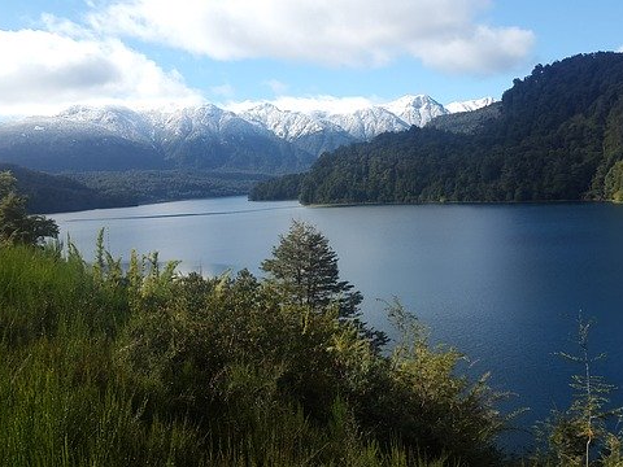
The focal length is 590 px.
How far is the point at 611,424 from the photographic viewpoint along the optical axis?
864 inches

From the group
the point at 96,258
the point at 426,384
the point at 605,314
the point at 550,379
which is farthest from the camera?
the point at 605,314

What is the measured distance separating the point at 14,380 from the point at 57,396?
0.82 feet

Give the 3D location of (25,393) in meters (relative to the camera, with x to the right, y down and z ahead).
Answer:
(-1.07, 0.60, 2.27)

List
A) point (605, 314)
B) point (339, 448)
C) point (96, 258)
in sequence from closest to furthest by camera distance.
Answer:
point (339, 448)
point (96, 258)
point (605, 314)

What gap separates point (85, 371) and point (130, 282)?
8.80 feet

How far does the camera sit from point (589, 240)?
2819 inches

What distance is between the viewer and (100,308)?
4.52 m

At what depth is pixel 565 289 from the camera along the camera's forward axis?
4571 cm

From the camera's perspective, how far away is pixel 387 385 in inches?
208

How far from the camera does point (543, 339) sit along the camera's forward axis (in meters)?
32.4

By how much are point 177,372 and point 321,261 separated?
2872cm

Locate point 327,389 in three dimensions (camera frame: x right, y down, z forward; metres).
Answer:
(0.12, 1.14, 4.30)

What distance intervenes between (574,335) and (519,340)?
125 inches

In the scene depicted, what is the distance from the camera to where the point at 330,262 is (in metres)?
32.9

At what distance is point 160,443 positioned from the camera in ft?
8.09

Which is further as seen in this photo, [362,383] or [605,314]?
[605,314]

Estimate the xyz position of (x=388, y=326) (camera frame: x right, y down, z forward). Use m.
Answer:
(4.67, 5.60, 35.45)

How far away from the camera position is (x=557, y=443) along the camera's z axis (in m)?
10.1

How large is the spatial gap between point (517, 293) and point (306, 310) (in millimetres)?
42595

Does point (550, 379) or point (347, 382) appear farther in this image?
point (550, 379)

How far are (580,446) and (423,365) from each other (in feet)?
14.7

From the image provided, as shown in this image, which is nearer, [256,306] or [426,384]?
[256,306]
